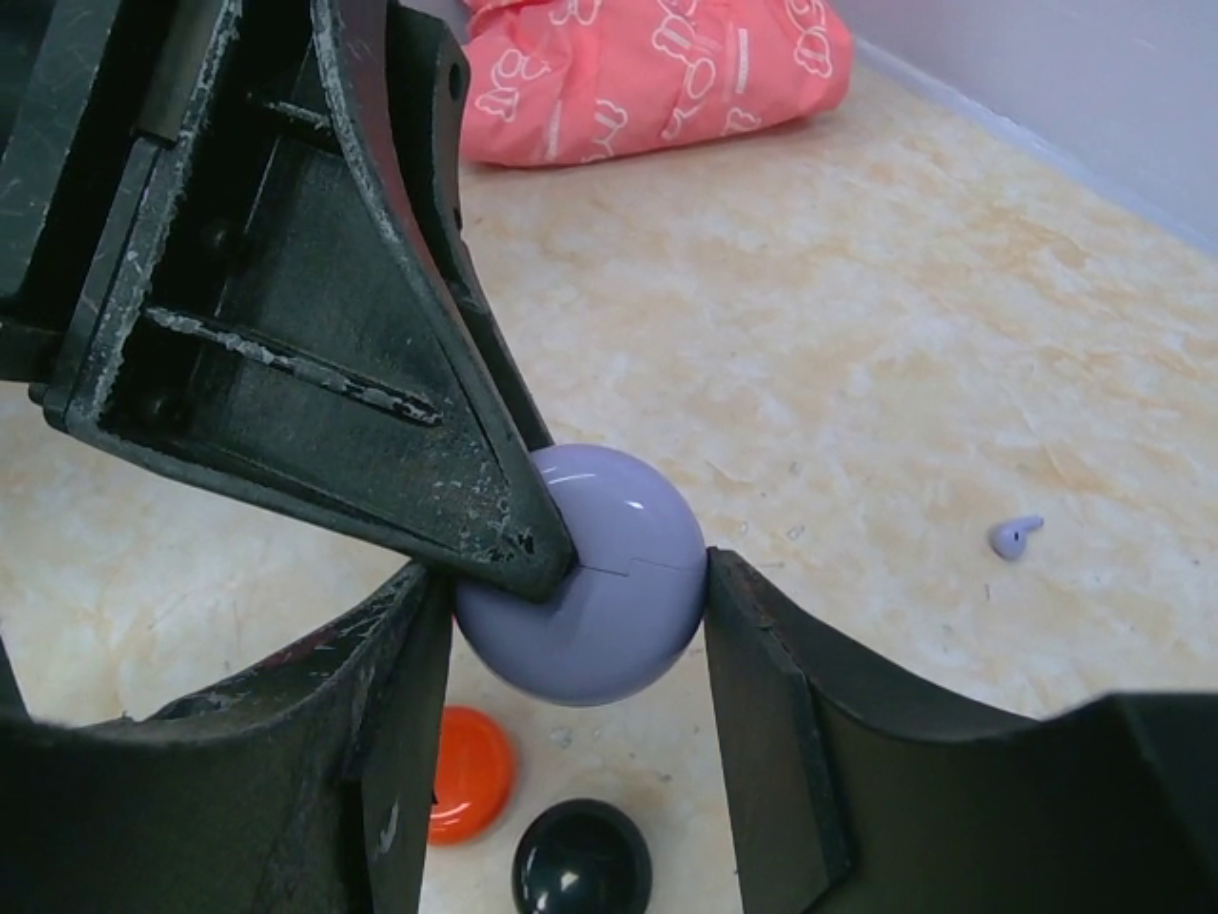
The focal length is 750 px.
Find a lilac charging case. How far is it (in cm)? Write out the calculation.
Pixel: (623, 614)
Endpoints: (528, 691), (656, 470)
Span in the image = √((656 − 528)² + (691 − 470)²) = 255 px
Physical span ≈ 4.6 cm
Depth = focal length × physical span ÷ span in the image = 750 × 4.6 ÷ 255 = 13.5 cm
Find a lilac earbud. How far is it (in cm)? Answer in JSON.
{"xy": [1009, 537], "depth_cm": 35.0}
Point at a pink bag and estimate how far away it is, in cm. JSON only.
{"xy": [581, 80], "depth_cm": 49.2}
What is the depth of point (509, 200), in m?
0.502
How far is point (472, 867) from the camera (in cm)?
26.9
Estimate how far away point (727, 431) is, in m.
0.394
